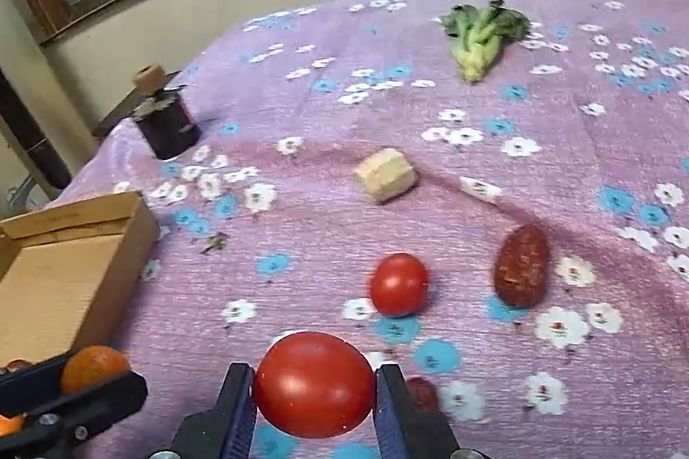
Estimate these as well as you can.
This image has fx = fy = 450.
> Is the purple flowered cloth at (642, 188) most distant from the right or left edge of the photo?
Left.
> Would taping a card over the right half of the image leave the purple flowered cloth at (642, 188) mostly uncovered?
No.
